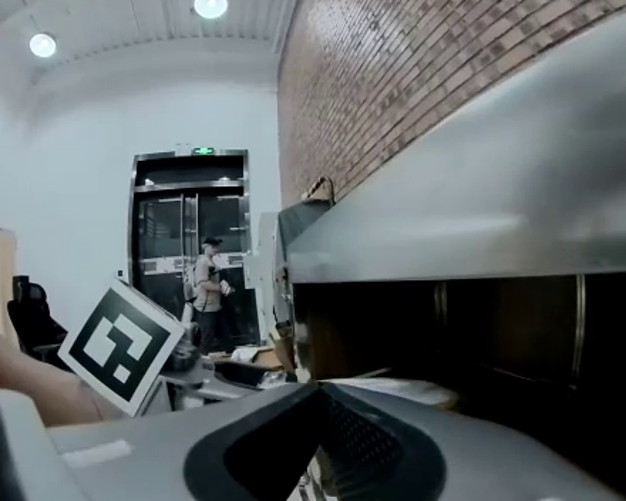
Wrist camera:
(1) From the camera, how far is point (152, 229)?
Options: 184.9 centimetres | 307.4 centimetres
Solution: 307.4 centimetres
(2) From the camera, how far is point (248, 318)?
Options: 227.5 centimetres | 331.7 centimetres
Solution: 331.7 centimetres
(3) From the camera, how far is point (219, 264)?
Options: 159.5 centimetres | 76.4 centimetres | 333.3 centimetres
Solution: 333.3 centimetres
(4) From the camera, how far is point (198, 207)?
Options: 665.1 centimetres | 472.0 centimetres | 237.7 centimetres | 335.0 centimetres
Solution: 335.0 centimetres
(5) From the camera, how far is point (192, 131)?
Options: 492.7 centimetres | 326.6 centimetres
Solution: 326.6 centimetres
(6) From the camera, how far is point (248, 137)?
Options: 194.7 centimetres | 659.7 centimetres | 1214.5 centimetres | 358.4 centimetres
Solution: 358.4 centimetres
